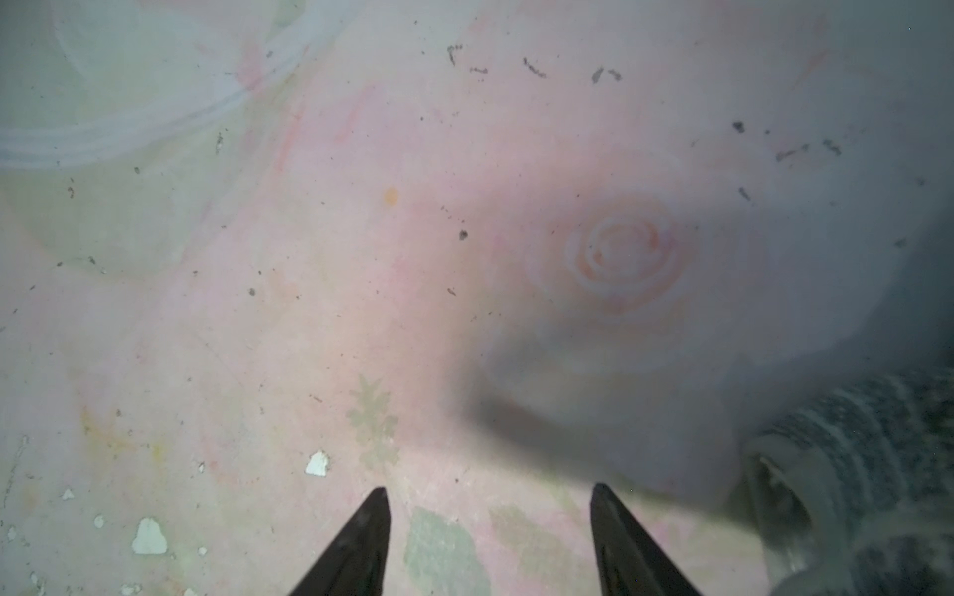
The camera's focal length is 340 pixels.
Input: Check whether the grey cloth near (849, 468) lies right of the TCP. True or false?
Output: True
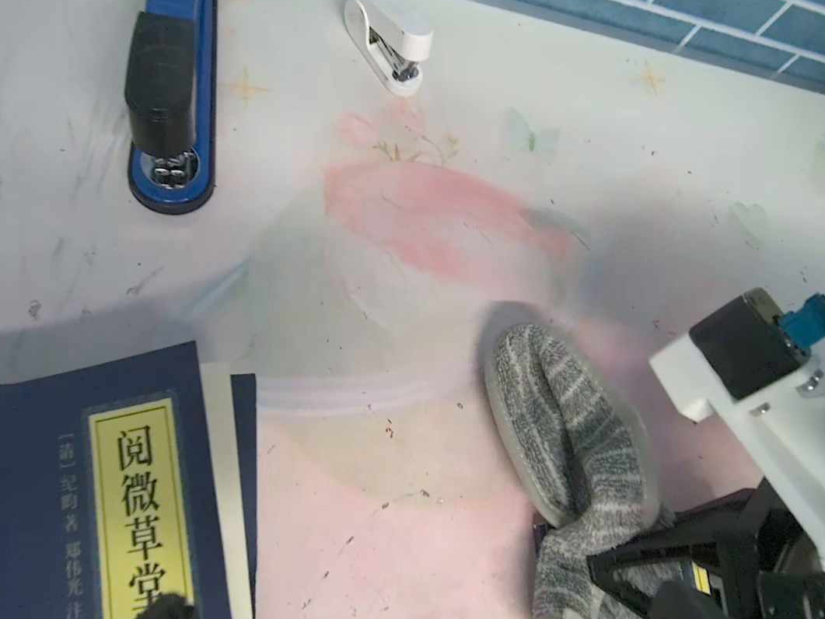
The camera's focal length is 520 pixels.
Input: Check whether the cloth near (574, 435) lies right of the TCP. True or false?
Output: True
